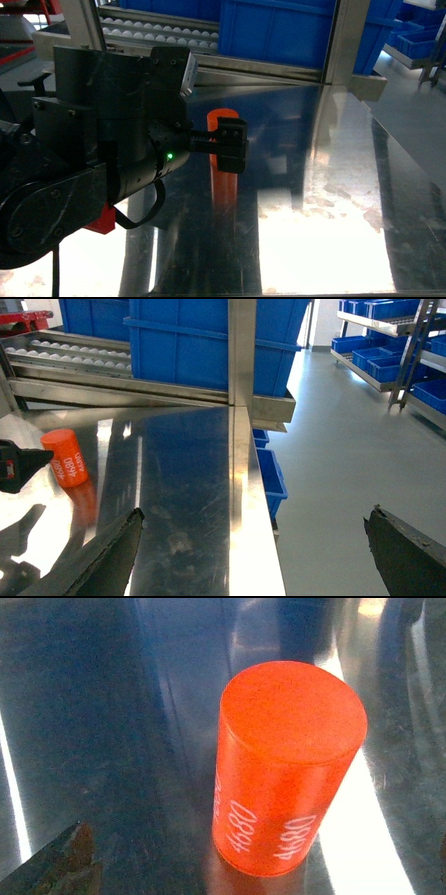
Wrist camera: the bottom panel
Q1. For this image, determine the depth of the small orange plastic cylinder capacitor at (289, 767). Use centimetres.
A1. approx. 12.3 cm

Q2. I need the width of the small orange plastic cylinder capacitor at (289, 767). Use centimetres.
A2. approx. 4.4 cm

